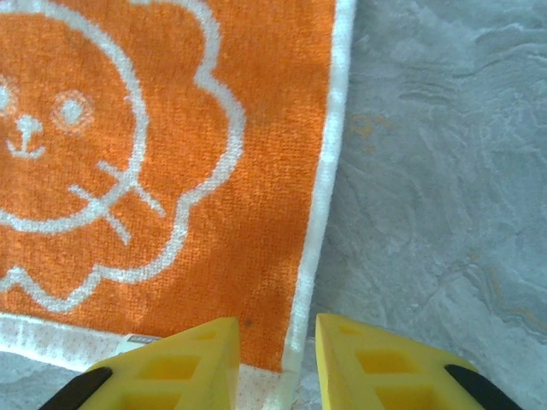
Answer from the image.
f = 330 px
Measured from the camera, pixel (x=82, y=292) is 138 millimeters away.
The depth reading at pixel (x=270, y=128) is 123 millimeters.
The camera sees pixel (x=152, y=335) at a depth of 133 millimeters.
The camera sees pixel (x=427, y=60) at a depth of 119 millimeters.
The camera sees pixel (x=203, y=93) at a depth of 125 millimeters.
